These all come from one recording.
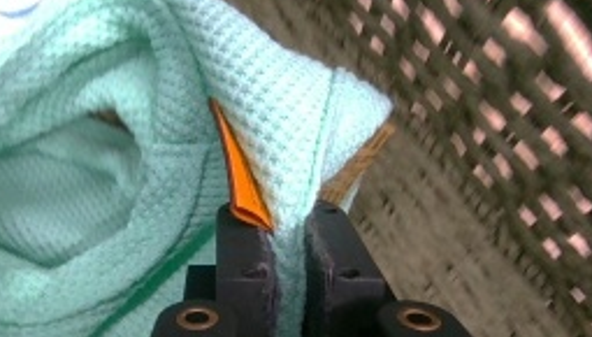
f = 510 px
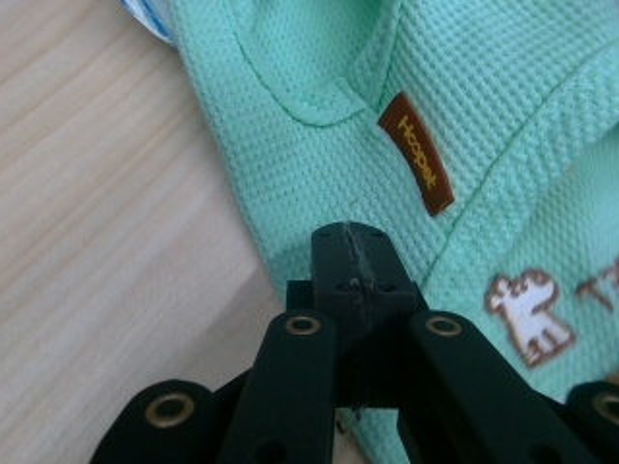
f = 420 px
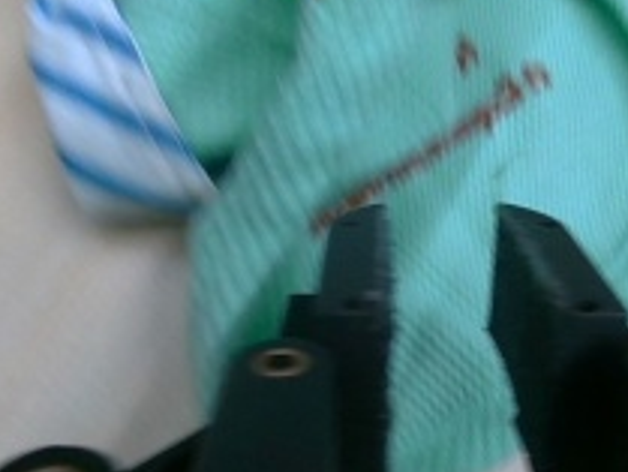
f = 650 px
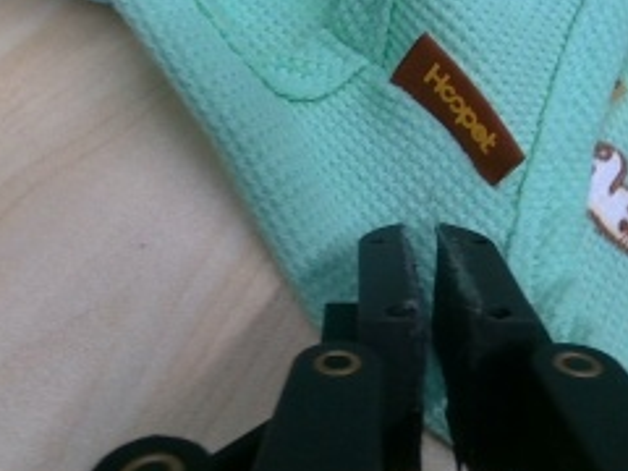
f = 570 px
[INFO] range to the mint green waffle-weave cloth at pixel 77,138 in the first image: 13.9 cm
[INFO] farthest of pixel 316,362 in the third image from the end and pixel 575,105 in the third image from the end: pixel 575,105 in the third image from the end
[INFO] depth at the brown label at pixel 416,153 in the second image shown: 11.8 cm
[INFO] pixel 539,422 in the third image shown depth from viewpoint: 7.7 cm
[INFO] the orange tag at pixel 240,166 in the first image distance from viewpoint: 10.2 cm
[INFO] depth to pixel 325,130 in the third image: 10.0 cm
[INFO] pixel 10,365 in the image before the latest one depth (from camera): 13.9 cm
